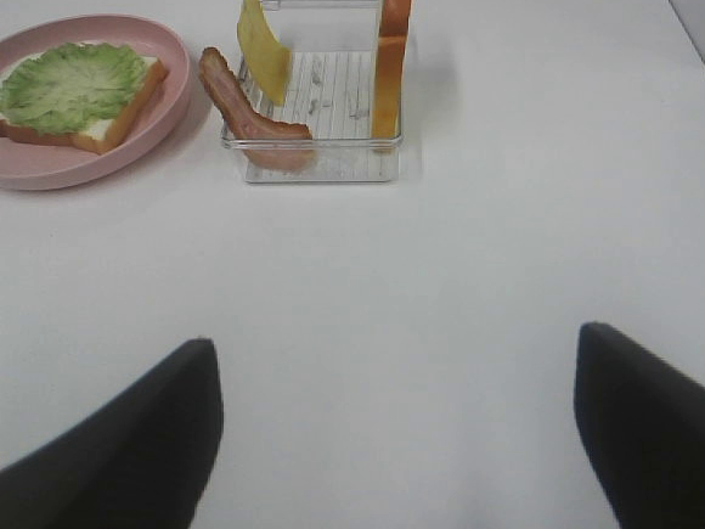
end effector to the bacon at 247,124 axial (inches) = 14
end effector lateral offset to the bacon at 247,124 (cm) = left: 10
